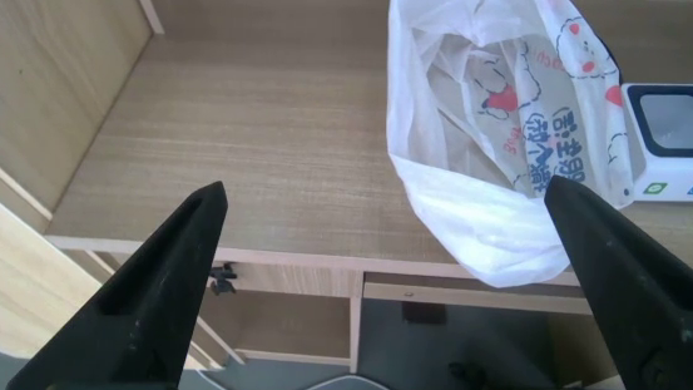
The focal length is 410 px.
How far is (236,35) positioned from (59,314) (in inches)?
20.49

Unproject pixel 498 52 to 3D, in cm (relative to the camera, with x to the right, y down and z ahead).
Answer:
(19.9, -18.8, 54.8)

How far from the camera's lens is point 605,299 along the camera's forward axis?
97mm

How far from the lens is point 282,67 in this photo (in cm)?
55.3

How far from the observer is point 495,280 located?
365 millimetres

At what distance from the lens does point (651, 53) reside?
0.60 metres

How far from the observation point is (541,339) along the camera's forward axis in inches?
41.42

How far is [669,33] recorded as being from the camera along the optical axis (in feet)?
2.08

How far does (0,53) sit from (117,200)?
15.7 cm

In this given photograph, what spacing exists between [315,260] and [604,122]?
312mm

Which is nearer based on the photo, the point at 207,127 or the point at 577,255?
the point at 577,255

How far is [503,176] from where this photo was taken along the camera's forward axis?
0.45 metres

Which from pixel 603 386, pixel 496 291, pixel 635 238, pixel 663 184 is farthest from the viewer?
pixel 603 386

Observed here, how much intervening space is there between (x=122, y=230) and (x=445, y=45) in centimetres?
44.7

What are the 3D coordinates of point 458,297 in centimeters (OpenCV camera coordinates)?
(13.9, 12.9, 51.1)

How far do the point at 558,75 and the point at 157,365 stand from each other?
1.668ft

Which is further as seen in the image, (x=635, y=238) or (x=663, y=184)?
(x=663, y=184)

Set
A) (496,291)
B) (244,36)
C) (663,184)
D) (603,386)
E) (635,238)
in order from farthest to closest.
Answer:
(603,386) → (244,36) → (496,291) → (663,184) → (635,238)

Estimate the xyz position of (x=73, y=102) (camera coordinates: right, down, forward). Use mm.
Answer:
(-293, -99, 440)

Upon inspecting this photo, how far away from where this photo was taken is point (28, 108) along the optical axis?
384 mm

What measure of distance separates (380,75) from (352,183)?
18.2 cm

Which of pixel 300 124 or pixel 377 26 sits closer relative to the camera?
pixel 300 124

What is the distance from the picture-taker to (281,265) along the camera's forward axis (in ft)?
1.48
